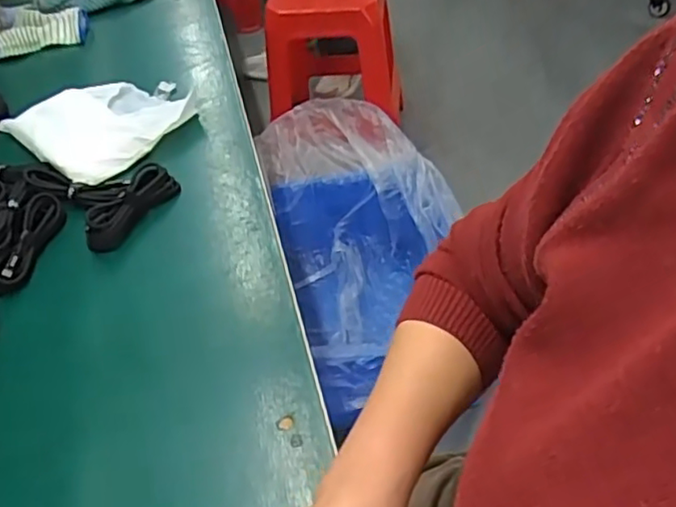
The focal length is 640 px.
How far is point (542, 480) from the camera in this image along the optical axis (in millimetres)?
230

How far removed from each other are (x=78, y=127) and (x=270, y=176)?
33.61 inches

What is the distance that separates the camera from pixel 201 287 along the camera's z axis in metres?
0.551

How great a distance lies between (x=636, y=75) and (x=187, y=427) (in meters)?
0.360

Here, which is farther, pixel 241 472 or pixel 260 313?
pixel 260 313

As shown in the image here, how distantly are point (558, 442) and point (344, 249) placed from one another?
1421 mm

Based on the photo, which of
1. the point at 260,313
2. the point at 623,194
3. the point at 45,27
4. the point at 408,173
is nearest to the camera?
the point at 623,194

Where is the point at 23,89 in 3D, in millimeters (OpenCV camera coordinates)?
(-465, -243, 933)

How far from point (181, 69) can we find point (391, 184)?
30.90 inches

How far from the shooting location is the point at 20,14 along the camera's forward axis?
0.945m

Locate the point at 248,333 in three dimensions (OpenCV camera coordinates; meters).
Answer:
(-0.073, 0.065, 0.516)

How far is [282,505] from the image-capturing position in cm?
40.5

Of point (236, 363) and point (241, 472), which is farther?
point (236, 363)

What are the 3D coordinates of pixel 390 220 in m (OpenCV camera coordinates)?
(0.130, -0.081, 1.596)

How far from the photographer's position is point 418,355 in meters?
0.400

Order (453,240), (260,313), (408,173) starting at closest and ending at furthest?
1. (453,240)
2. (260,313)
3. (408,173)

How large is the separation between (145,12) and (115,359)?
71.8 cm

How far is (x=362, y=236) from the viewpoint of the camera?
1.663m

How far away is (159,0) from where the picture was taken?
1042mm

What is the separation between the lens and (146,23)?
100.5 cm

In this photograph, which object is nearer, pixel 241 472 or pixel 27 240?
pixel 241 472

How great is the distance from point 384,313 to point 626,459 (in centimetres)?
135.2

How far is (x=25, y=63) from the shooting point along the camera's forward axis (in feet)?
2.966
